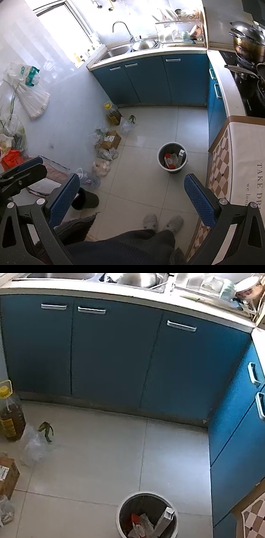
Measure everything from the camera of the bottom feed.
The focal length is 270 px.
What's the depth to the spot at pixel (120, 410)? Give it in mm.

roughly 1587 millimetres

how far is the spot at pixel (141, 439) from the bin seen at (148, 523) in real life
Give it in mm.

roughly 558 millimetres

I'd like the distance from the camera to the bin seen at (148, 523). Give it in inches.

roughly 41.1 inches

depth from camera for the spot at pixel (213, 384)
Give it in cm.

roughly 132.3 centimetres

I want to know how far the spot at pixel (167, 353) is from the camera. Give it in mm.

roughly 1246 millimetres

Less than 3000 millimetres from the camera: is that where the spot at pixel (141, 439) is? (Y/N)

Y

